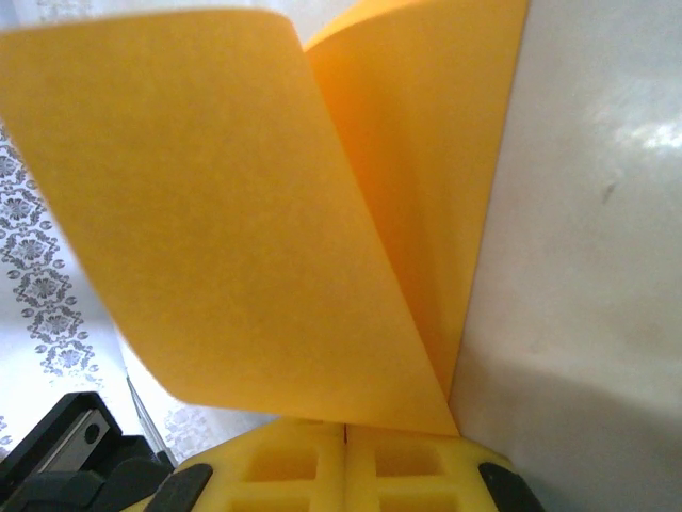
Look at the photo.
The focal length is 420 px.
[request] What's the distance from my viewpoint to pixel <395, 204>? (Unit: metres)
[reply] roughly 0.066 metres
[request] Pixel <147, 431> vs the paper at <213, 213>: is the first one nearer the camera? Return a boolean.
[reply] false
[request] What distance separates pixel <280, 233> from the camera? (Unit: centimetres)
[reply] roughly 5.6 centimetres
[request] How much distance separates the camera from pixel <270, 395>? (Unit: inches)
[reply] roughly 2.8 inches
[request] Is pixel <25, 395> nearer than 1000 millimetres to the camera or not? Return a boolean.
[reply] true
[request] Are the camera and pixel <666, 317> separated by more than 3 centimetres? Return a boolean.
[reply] true
